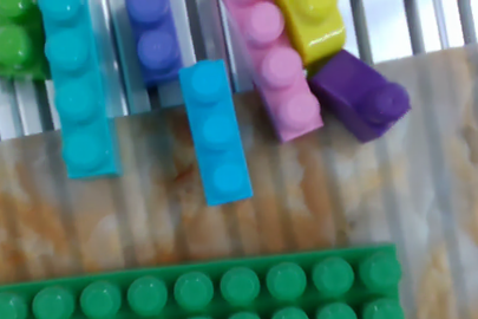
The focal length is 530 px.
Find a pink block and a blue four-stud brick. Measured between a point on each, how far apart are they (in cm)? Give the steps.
Pink block: at (292, 102), depth: about 36.0 cm
Blue four-stud brick: at (204, 83), depth: about 34.3 cm
Gap in the image plane: about 5.9 cm
Depth gap = 36.0 - 34.3 = 1.7 cm
Total distance = sqrt(gap in the image plane^2 + depth gap^2) = sqrt(5.9^2 + 1.7^2) = 6.1 cm
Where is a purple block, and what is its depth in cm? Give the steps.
Pixel: (367, 101)
Edges: (338, 117), (379, 74)
Span in the image = sqrt((379 - 338)^2 + (117 - 74)^2) = 59 px
Physical span: about 4.1 cm
Depth = focal length * physical span / span in the image = 530 * 4.1 / 59 = 36.8 cm
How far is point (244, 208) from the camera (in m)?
0.40
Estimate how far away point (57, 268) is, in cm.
40.0
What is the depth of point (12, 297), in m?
0.36
